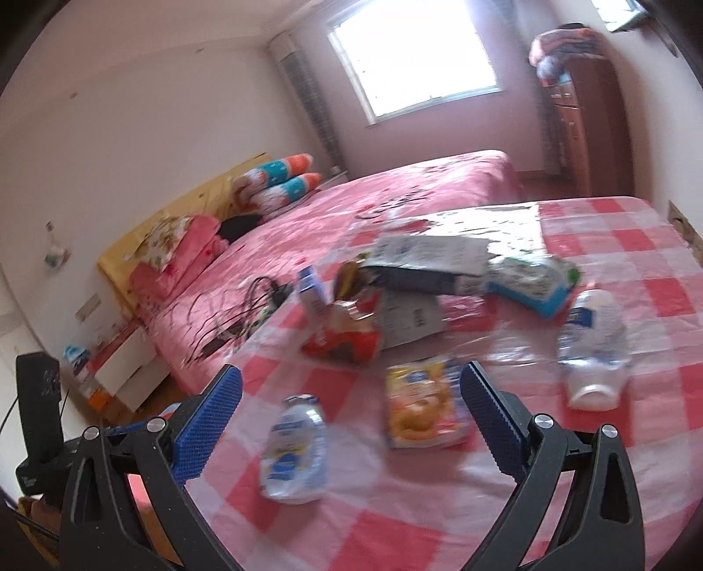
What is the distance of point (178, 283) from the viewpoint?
140.3cm

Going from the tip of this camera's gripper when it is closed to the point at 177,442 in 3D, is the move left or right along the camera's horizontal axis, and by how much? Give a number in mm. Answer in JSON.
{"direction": "left", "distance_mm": 53}

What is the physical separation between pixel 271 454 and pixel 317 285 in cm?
20.1

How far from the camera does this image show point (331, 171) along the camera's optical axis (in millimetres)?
2951

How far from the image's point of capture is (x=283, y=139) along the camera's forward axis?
2.643 meters

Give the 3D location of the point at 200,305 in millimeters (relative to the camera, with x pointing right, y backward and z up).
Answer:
(-644, -1004, -60)

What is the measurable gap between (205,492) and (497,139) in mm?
2776

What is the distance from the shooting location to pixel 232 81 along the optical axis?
6.720ft

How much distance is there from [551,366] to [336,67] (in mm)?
3247

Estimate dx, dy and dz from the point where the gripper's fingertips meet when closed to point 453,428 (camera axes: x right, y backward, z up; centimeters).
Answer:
(6.1, -1.8, -5.0)

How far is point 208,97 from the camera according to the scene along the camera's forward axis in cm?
189.7

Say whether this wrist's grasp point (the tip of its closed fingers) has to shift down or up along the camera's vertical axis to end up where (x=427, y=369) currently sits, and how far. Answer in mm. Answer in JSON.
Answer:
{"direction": "down", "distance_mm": 22}

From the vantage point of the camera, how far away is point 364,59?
83.05 inches

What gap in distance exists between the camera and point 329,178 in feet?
9.516

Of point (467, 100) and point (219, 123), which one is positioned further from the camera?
point (219, 123)

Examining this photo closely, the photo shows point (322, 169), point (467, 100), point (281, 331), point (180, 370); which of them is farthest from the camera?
point (322, 169)

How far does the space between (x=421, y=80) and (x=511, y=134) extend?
3.375 ft

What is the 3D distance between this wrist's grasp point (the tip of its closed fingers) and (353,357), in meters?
0.105

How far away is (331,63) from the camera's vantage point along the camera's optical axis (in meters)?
2.201

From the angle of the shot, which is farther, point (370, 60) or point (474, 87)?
point (370, 60)

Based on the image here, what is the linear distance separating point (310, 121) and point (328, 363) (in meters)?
3.228

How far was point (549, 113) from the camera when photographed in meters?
1.422

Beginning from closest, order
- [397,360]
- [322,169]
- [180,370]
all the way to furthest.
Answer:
[397,360]
[180,370]
[322,169]

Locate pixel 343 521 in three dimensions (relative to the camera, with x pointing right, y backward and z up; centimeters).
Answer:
(-0.7, -12.8, -14.9)

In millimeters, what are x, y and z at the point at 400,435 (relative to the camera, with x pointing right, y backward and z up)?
(31, -160, -96)

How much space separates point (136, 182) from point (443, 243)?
2409 mm
